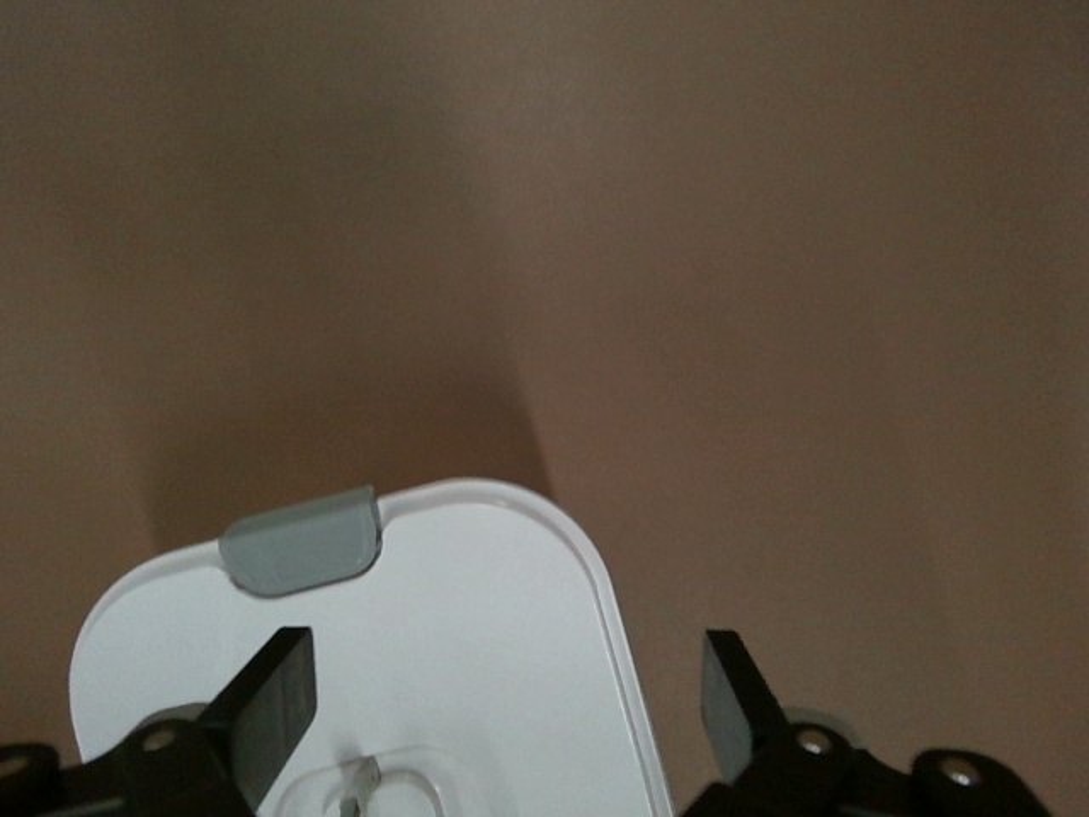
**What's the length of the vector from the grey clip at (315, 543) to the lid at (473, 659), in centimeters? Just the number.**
8.0

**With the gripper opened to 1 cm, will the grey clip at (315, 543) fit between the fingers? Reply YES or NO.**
NO

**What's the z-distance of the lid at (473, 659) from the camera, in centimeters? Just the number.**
27.1

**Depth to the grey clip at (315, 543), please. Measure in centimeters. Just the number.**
26.4

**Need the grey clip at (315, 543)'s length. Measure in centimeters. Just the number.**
6.4

